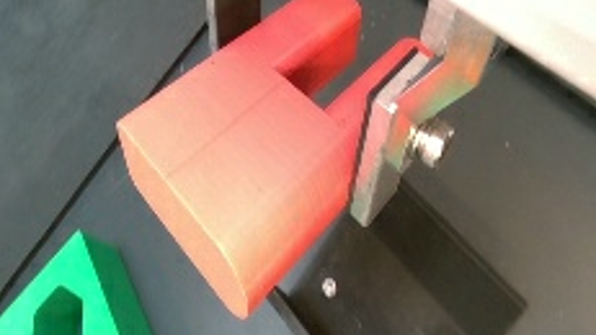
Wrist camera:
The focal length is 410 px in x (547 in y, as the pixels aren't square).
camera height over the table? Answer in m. ~0.31 metres
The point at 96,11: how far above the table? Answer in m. ~0.06 metres
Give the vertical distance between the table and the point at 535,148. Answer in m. ~0.00 metres
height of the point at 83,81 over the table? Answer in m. ~0.04 metres
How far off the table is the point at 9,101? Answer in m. ~0.07 metres
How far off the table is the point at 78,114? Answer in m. ~0.03 metres
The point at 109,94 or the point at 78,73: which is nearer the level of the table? the point at 109,94
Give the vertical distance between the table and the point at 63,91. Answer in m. ~0.05 metres
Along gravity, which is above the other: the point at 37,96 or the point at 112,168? the point at 37,96
